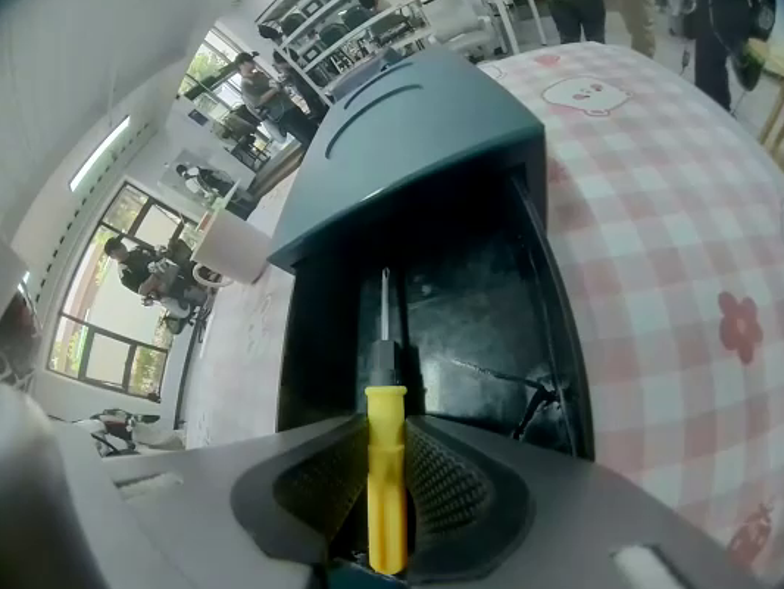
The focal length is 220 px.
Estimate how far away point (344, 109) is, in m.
0.17
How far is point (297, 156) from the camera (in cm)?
315.6
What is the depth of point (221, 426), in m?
0.23
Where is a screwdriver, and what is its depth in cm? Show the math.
Location: (384, 392)
Edge pixels: (368, 421), (404, 420)
Span in pixels = √((404 - 368)² + (421 - 420)²) = 36 px
Physical span ≈ 1.7 cm
Distance = focal length · physical span / span in pixels = 220 · 1.7 / 36 = 10.4 cm
